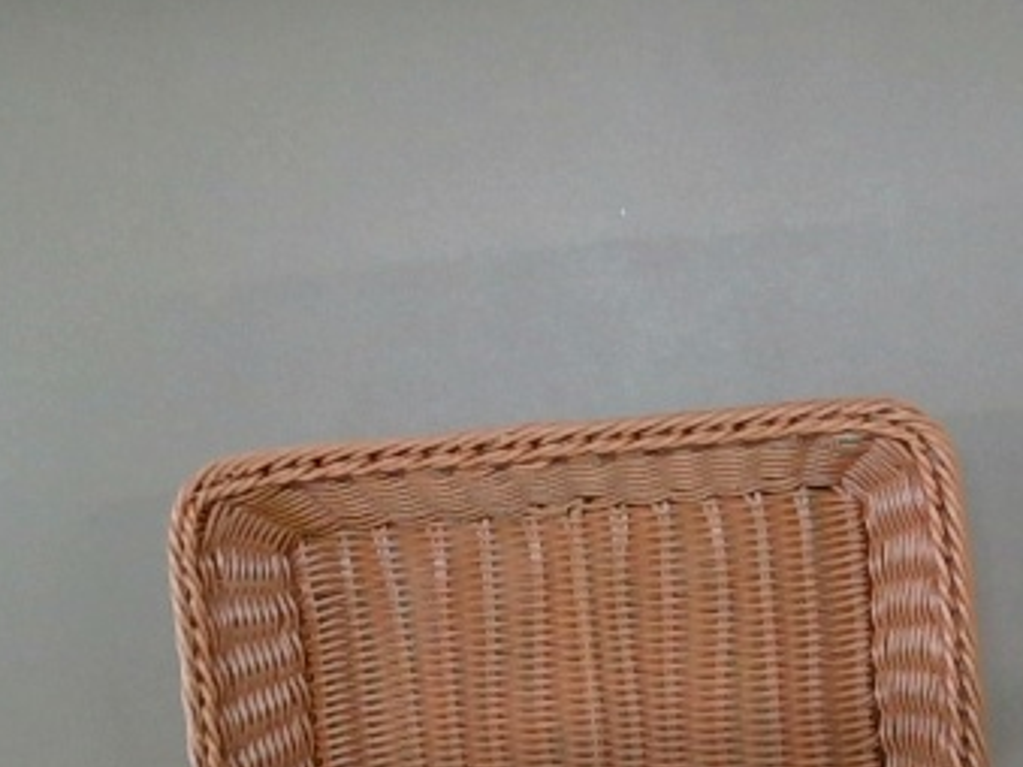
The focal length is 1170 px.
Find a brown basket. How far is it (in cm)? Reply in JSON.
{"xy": [611, 699], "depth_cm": 54.7}
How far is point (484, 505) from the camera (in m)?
0.54
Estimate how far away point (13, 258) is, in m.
0.55
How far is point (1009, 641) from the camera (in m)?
0.55
